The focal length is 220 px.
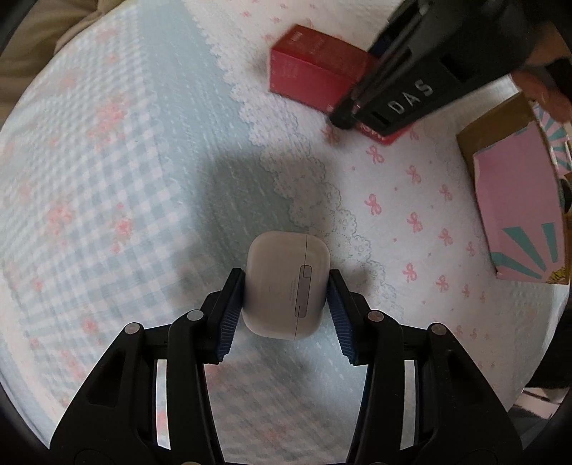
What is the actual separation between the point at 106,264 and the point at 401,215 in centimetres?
21.7

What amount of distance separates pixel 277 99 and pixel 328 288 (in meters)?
0.132

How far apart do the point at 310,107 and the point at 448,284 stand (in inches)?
7.01

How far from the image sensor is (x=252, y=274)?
9.5 cm

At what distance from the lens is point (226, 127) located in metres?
0.138

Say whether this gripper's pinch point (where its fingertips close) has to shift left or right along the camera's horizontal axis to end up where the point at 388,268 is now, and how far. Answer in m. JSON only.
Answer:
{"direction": "right", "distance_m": 0.071}

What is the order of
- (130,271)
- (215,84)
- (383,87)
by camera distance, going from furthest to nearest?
(215,84), (130,271), (383,87)

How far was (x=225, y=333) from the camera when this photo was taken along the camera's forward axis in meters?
0.070

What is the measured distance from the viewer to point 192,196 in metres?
0.131

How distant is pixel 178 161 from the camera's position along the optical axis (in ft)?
0.434

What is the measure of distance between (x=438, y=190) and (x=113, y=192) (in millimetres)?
254

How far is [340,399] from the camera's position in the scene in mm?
120

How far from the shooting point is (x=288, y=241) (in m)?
0.098

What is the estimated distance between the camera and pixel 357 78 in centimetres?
10.3

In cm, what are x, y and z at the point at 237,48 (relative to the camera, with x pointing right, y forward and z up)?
(-4.2, 14.7, 15.4)

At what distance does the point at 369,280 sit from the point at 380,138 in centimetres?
10.0

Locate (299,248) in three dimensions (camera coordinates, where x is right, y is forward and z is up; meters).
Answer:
(0.006, 0.097, -0.012)

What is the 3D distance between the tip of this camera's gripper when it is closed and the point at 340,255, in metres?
0.037

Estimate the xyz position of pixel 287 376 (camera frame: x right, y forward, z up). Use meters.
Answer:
(0.001, 0.122, -0.105)

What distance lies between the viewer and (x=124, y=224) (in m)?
0.123

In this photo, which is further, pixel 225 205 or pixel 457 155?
pixel 457 155

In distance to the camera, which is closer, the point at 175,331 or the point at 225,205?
the point at 175,331

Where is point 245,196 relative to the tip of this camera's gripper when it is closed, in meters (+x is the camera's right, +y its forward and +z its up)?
(-0.024, 0.004, 0.050)

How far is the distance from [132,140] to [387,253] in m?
0.206

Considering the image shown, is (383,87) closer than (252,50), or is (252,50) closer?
(383,87)

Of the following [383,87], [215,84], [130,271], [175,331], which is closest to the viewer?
[175,331]

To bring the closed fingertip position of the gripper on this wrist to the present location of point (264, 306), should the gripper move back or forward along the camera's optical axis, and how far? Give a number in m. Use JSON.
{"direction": "back", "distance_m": 0.038}
